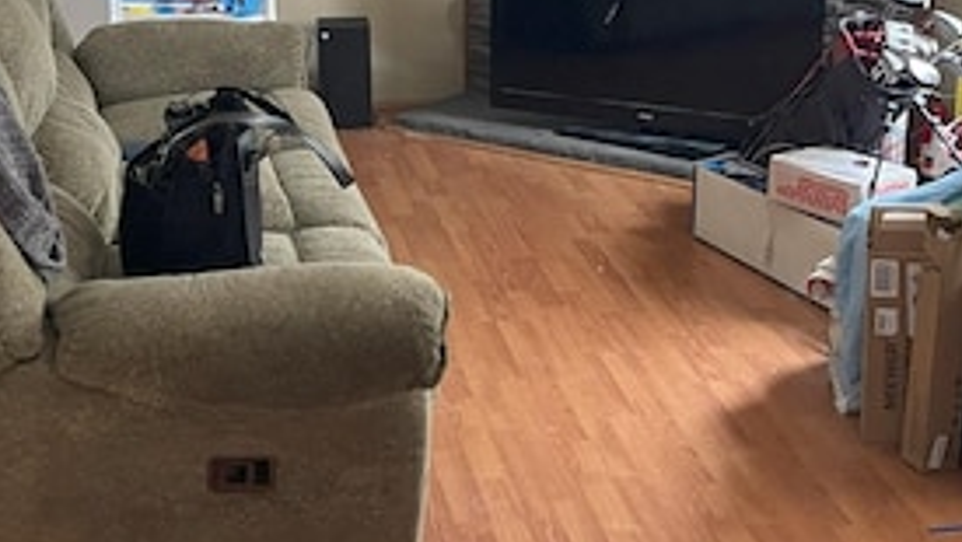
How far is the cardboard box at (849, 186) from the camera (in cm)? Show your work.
Edge pixels: (772, 155), (906, 188)
Real size ≈ 35.4 cm
Size in the image = sqrt((906 - 772)^2 + (188 - 155)^2) = 138 px
Focal length ≈ 1600 px
Depth = focal length * real size / size in the image = 1600 * 35.4 / 138 = 410.4 cm
